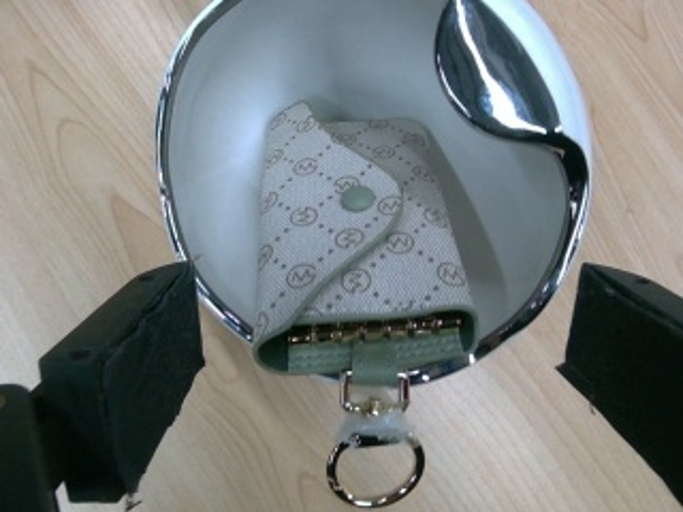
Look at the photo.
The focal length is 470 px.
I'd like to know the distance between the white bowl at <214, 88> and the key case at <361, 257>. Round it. 8 cm.
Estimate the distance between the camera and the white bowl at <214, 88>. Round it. 15 cm.
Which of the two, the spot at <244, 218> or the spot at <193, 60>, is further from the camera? The spot at <244, 218>.
